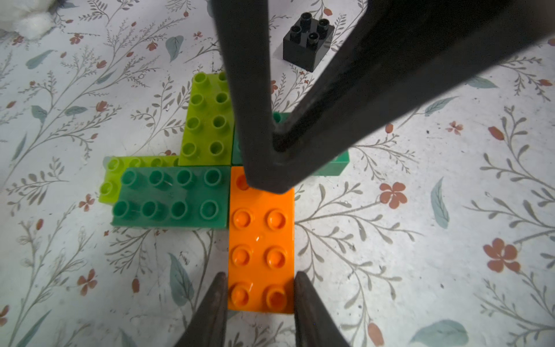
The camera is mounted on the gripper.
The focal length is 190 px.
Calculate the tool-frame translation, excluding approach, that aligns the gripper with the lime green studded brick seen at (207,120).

Shift 3.2 centimetres to the left and 6.3 centimetres up.

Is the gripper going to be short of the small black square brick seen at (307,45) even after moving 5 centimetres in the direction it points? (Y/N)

Y

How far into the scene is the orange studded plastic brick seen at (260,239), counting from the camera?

It's about 8.6 centimetres away.

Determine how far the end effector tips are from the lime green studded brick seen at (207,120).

8.5 centimetres from the fingertips.

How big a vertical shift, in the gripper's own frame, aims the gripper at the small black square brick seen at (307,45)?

10.2 centimetres up in the wrist view.

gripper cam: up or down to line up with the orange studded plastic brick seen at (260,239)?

Up in the wrist-cam view.

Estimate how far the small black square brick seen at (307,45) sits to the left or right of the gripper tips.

That's 3.3 centimetres to the right.

